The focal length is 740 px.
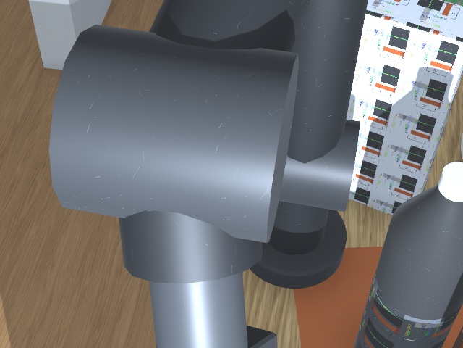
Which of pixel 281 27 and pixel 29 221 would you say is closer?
pixel 281 27

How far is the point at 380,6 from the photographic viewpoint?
784 millimetres

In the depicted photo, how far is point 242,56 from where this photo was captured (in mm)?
364

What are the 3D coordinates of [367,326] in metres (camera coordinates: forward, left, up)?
(0.773, -0.142, -0.159)

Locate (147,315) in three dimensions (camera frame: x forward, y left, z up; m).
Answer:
(1.669, 0.188, -0.317)

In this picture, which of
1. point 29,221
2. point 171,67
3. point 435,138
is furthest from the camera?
point 29,221

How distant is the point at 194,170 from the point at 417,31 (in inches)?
19.15

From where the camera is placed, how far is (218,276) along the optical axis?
377mm

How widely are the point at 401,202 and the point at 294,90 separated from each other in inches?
22.98

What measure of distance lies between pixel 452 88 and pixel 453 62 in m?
0.03

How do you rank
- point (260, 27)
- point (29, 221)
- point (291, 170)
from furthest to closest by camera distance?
point (29, 221), point (291, 170), point (260, 27)

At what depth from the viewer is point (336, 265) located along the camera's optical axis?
89.8 cm

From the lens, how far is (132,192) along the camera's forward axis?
0.36m

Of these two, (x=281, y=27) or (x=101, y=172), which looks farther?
(x=281, y=27)

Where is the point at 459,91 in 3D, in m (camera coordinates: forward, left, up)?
(1.136, -0.350, 0.126)

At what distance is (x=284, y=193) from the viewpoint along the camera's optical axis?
2.592 ft

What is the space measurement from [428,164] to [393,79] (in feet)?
0.41

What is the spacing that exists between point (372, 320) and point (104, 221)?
3.877 feet

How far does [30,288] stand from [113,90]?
1448mm

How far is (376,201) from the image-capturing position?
97.0 cm

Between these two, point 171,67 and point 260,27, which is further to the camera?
point 260,27

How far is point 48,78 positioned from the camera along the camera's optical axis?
7.163 feet

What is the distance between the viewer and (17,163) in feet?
6.44
